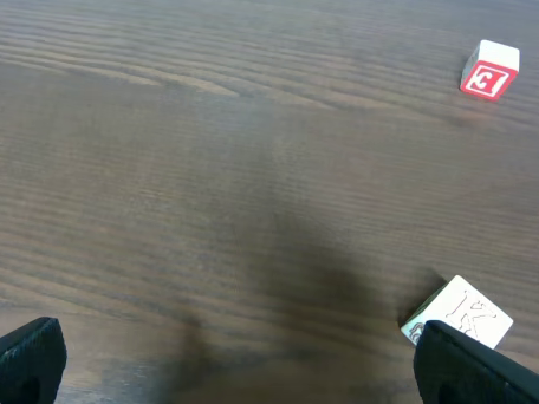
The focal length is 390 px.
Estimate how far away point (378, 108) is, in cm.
29.5
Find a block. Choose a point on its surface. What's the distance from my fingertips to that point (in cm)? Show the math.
Where the fingertips would meet: pixel (233, 339), depth ≈ 9.5 cm
Block: pixel (489, 72), depth ≈ 29.3 cm
Ahead = object depth - fingertip depth = 29.3 - 9.5 = 19.8 cm
Right of the fingertips ≈ 19.6 cm
Down from the fingertips ≈ -13.5 cm
Straight-line distance = √(ahead² + right² + down²) = √(19.8² + 19.6² + (-13.5)²) = 31.0 cm
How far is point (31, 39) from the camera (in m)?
0.322
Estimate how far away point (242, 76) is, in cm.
30.8
